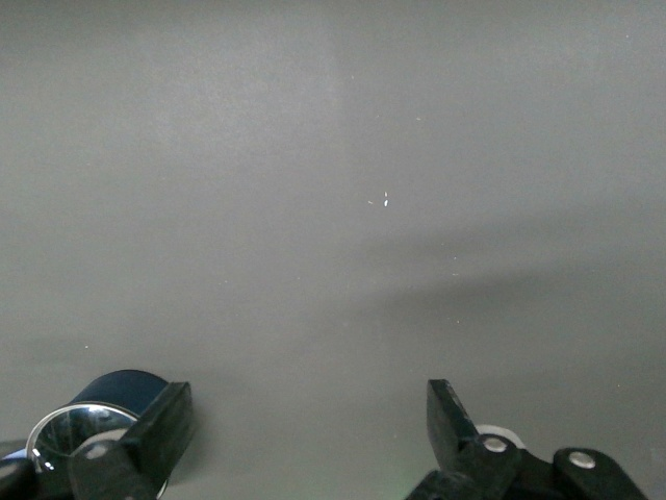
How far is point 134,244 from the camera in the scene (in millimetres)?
504

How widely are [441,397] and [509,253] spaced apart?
1.337ft

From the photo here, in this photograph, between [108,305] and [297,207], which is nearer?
[297,207]

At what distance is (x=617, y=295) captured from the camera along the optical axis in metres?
0.509

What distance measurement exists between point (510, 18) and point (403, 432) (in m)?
0.532

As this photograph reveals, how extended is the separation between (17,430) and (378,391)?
0.520m

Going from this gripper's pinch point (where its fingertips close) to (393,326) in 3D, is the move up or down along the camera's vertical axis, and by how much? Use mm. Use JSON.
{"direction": "down", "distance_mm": 31}

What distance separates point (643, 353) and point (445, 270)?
29.1 cm

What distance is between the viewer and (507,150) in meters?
0.469

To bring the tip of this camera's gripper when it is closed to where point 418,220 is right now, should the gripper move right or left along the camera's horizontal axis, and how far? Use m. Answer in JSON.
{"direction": "right", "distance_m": 0.110}

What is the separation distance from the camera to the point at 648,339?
1.713ft

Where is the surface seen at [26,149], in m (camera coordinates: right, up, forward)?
(-0.371, 0.125, 0.478)

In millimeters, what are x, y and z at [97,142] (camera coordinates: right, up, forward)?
(-284, 133, 475)

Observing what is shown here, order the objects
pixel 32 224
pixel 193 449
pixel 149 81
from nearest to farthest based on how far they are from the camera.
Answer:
pixel 149 81 < pixel 32 224 < pixel 193 449

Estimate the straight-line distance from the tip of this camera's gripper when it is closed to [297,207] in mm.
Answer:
348

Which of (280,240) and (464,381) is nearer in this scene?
(280,240)

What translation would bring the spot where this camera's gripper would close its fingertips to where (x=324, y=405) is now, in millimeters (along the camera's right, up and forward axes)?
(-7, -146, 391)

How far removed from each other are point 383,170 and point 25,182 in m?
0.435

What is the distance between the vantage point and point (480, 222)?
1.606ft

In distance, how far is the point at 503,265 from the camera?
0.502 meters

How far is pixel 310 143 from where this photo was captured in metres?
0.471

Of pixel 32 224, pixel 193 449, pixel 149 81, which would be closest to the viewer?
pixel 149 81

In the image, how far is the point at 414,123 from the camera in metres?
0.463

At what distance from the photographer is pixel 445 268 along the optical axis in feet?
1.654

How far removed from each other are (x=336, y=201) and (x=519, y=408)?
1.243ft

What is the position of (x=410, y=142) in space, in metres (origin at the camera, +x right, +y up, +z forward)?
(0.086, 0.131, 0.469)

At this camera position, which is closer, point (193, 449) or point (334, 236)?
point (334, 236)
